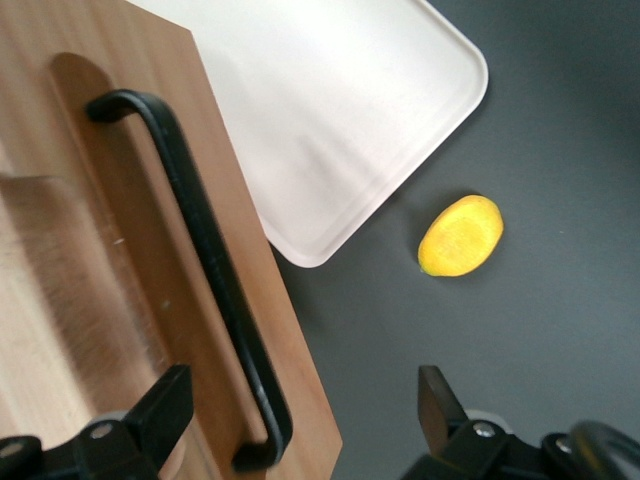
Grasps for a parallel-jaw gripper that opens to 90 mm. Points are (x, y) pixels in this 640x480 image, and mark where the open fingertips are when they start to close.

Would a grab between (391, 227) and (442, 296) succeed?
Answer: No

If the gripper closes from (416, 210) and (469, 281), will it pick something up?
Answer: Yes

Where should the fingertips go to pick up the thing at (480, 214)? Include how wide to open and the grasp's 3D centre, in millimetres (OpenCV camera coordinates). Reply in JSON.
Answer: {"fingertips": [[427, 210], [489, 262]], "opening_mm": 75, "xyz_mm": [125, -4, 360]}

